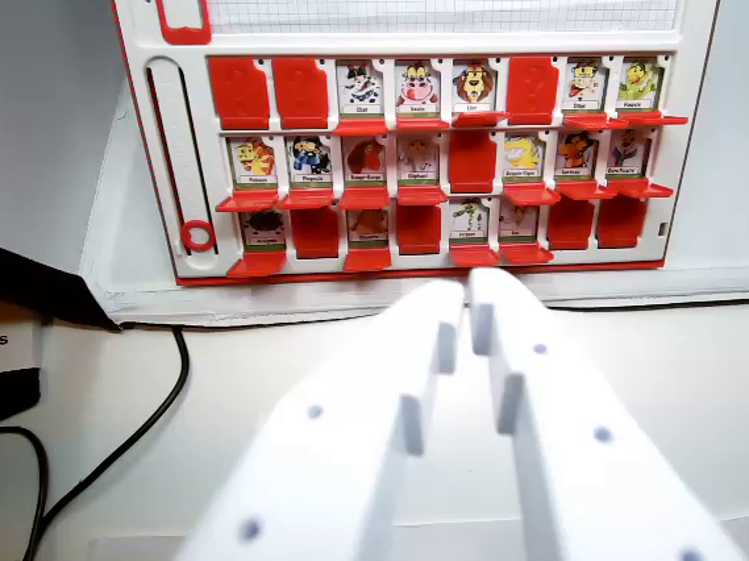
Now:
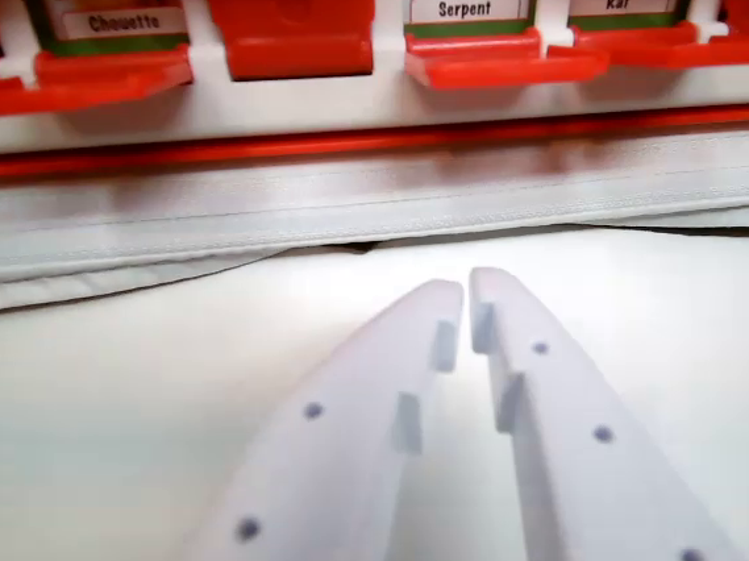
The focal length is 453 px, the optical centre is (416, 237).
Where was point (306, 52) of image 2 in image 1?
[420, 247]
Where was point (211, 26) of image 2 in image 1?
[395, 241]
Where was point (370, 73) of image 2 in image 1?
[438, 253]
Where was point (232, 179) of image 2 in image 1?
[391, 282]
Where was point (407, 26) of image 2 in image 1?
[449, 240]
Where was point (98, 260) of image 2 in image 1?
[346, 306]
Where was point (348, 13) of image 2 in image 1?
[433, 238]
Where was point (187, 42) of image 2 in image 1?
[388, 244]
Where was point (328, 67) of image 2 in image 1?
[426, 251]
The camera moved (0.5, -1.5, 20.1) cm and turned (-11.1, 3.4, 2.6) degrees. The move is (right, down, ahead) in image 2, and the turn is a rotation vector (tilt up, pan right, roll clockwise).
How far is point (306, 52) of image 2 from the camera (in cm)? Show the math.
Same point in image 1: (420, 247)
Lens distortion: small
Corrected for the turn = (420, 247) rotated by (11.1, -3.4, -2.6) degrees = (391, 159)
Shift in y = 159 − 52 = 107 px
Pixels from centre = 159 − 237 = -78 px
Depth = (focal length × move down − pixels from centre × move ahead) / shift = (453 × (-1.5) − (-78) × 20.1) / 107 = (-679.5 − (-1567.8)) / 107 = 888.3 / 107 = 8.3 cm
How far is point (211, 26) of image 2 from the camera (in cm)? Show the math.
Same point in image 1: (395, 241)
Lens distortion: small
Corrected for the turn = (395, 241) rotated by (11.1, -3.4, -2.6) degrees = (365, 154)
Shift in x = 365 − 211 = 154 px
Pixels from centre = 365 − 416 = -51 px
Depth = (focal length × move right − pixels from centre × move ahead) / shift = (453 × 0.5 − (-51) × 20.1) / 154 = (226.5 − (-1025.1)) / 154 = 1251.6 / 154 = 8.1 cm
